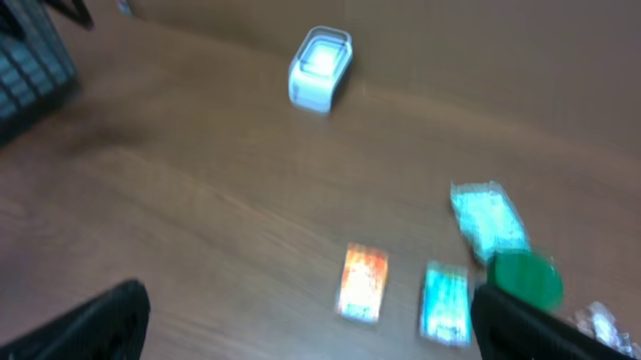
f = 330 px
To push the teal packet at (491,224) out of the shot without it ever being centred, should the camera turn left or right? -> Left
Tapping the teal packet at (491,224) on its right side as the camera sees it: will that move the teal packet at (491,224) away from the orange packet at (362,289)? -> No
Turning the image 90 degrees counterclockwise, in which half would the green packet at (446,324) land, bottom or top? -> Top
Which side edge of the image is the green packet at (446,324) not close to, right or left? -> Left
